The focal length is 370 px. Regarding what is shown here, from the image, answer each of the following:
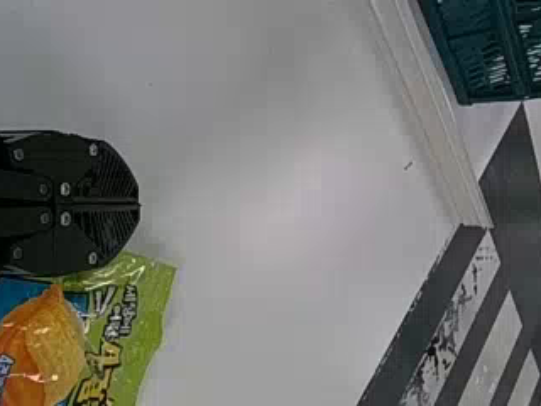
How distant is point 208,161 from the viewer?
0.256 meters

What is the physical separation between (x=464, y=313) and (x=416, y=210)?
2321mm

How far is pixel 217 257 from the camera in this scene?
0.269m

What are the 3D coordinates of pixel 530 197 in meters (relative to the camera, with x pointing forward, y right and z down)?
(2.854, 1.956, -0.045)

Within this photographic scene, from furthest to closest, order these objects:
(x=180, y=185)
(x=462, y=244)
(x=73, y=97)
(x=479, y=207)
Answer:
(x=462, y=244) → (x=479, y=207) → (x=180, y=185) → (x=73, y=97)

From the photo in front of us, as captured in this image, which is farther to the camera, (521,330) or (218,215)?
(521,330)

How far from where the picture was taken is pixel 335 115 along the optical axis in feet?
1.082

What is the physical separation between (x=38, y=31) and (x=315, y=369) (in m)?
0.344

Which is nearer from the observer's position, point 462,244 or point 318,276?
point 318,276

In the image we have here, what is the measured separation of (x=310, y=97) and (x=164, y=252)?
0.173 metres

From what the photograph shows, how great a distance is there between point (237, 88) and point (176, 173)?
77 millimetres

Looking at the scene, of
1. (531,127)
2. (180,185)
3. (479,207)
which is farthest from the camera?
(531,127)

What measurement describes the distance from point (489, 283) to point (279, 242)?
275.2 cm

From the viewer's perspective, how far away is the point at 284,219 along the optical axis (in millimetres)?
307

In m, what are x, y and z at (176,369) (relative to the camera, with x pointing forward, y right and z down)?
(0.258, -0.067, 0.119)

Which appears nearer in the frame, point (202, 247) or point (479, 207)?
point (202, 247)

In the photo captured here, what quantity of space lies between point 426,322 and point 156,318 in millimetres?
2160

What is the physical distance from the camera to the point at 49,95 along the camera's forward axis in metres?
0.190

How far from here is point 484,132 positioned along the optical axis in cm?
51.5

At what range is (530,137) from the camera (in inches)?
106.35

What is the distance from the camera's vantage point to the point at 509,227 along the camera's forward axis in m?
2.673

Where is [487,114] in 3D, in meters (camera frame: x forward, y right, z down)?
(0.515, 0.297, -0.122)

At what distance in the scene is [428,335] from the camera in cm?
211.3
